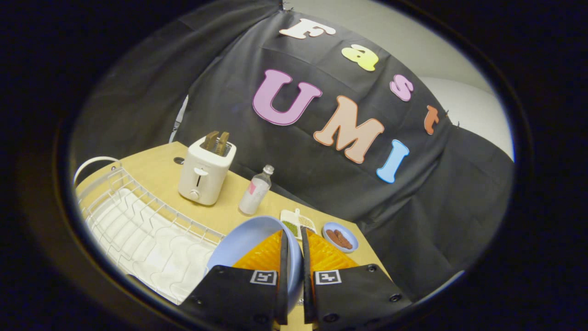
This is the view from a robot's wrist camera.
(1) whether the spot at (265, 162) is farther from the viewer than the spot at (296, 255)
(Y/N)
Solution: Y
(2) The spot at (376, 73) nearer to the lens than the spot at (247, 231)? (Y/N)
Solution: N
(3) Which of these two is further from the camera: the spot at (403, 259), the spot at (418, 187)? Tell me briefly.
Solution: The spot at (418, 187) is further.
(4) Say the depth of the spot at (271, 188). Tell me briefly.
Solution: I'd say 82.3 cm.
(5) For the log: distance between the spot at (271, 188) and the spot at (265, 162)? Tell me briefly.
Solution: 17.0 cm or so.
